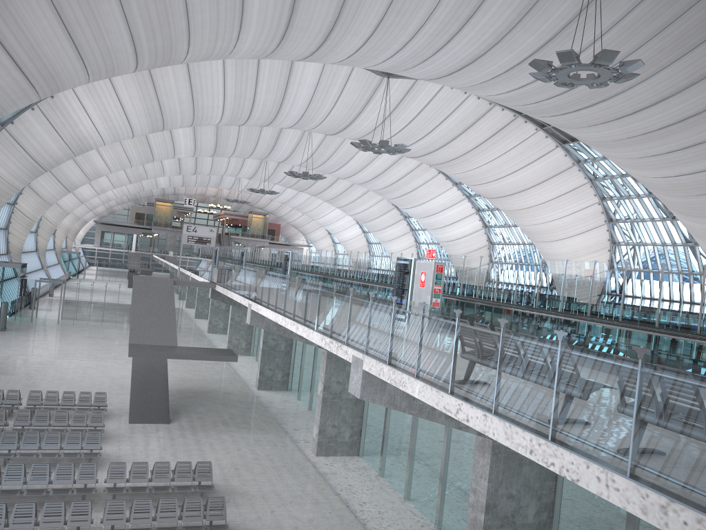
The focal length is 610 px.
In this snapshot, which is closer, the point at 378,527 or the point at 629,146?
the point at 378,527

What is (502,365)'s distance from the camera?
666 cm

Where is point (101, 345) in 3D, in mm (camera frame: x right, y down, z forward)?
(-15426, 4917, 37429)

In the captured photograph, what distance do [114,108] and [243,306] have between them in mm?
17540

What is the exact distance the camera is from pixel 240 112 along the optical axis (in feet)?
142

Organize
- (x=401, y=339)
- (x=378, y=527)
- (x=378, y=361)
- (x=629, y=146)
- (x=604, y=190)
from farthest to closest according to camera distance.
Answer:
(x=604, y=190), (x=629, y=146), (x=378, y=527), (x=378, y=361), (x=401, y=339)

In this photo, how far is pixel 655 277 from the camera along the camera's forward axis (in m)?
12.5

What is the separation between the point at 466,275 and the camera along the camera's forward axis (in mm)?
19477

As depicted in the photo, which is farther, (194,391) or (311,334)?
(194,391)

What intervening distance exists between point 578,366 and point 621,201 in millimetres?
46717

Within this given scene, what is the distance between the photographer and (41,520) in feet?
41.2

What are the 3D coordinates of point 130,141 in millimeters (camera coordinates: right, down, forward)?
(-20169, -11164, 55462)

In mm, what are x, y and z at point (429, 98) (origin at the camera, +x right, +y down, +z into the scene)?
(5393, -11681, 42893)

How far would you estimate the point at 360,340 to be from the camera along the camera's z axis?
10614 mm

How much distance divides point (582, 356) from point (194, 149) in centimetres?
5871

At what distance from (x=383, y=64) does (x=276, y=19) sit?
7.85 meters

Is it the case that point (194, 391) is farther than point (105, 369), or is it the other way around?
point (105, 369)

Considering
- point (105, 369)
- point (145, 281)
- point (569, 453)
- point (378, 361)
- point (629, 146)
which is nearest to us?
point (569, 453)

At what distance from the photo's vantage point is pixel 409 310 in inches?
352

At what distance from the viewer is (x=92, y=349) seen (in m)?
35.7

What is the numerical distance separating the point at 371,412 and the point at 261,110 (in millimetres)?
28567

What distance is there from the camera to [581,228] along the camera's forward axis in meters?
52.0

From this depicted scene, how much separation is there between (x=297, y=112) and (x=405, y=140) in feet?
30.3
